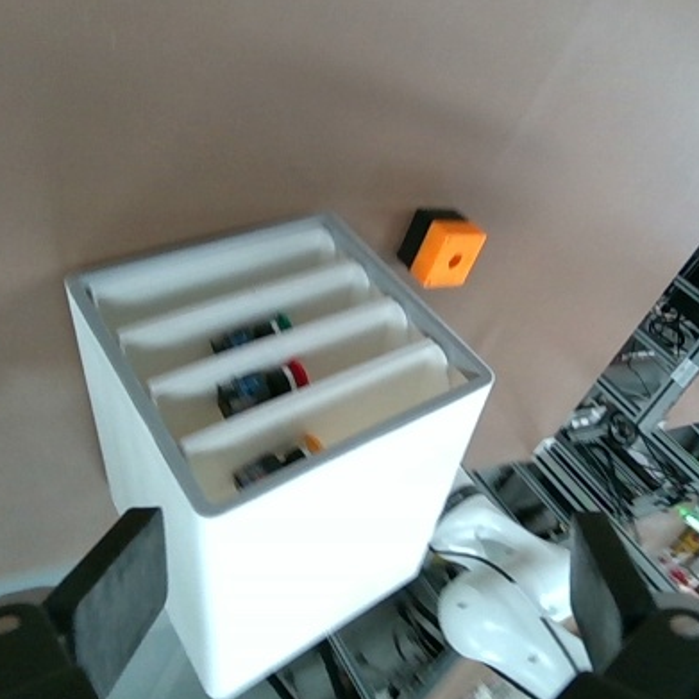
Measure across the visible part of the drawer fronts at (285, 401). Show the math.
Actual size ≈ 42.8 cm
Edge pixels: (210, 244), (380, 598)
Apparent size = sqrt((380 - 210)^2 + (598 - 244)^2) = 393 px
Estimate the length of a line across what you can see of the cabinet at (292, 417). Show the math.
Actual size ≈ 43.4 cm
Edge pixels: (209, 242), (380, 600)
Apparent size = sqrt((380 - 209)^2 + (600 - 242)^2) = 397 px
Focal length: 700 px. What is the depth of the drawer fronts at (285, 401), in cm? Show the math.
Depth = focal length * actual size / apparent size = 700 * 42.8 / 393 = 76.2 cm
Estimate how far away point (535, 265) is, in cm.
113.7
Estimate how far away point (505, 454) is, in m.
1.58
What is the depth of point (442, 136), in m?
0.82
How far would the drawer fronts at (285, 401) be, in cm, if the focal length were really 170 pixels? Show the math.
Depth = focal length * actual size / apparent size = 170 * 42.8 / 393 = 18.5 cm
